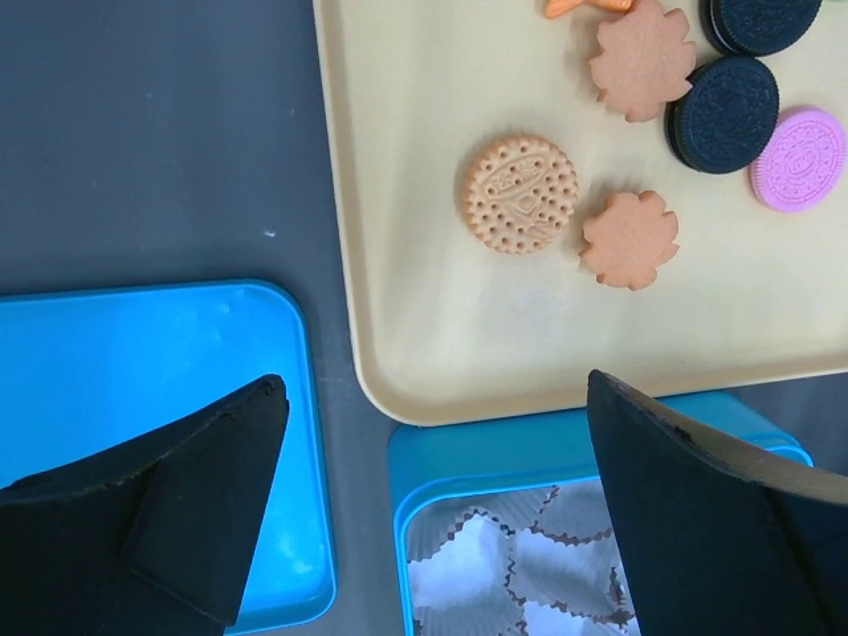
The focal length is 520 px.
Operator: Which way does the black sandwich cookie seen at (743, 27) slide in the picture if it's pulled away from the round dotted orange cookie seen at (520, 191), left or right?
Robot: Right
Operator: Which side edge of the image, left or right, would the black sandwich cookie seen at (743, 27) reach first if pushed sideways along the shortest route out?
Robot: Right
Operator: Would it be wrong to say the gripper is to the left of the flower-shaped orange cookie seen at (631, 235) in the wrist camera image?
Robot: No
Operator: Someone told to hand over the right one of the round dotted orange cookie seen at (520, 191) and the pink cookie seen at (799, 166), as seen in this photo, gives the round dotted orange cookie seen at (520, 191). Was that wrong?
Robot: Yes
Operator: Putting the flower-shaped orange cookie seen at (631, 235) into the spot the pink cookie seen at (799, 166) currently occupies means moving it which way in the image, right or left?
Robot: Right
